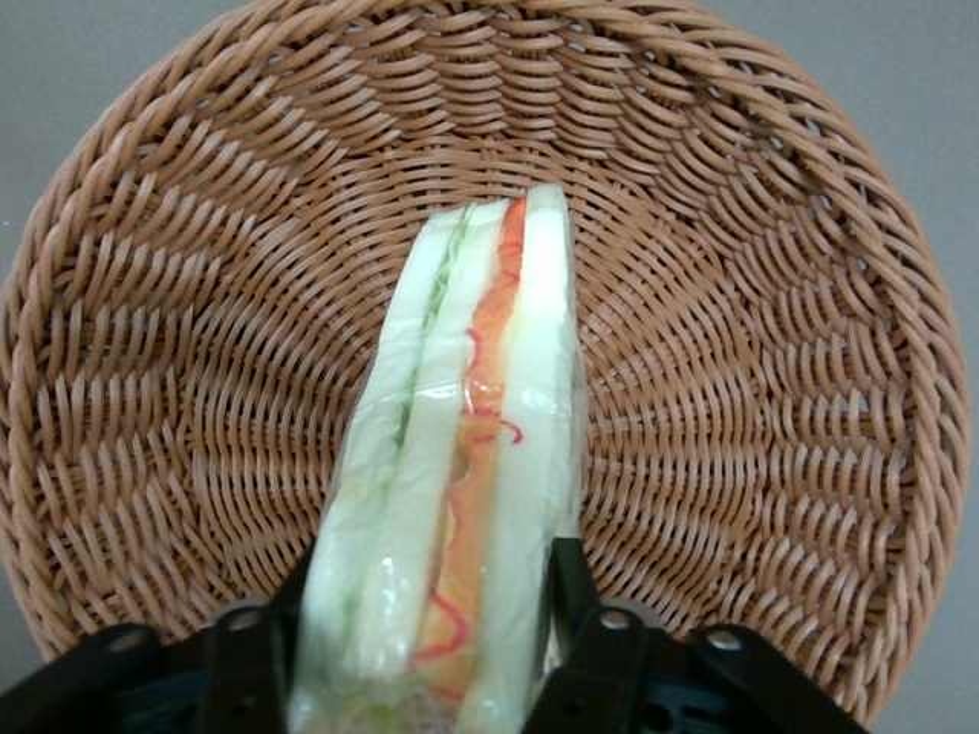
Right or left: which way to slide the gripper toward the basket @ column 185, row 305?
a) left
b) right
a
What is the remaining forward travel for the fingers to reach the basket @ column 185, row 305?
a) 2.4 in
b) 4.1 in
a
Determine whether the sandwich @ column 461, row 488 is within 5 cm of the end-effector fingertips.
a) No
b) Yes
b
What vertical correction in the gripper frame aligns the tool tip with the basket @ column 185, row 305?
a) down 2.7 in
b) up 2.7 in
b
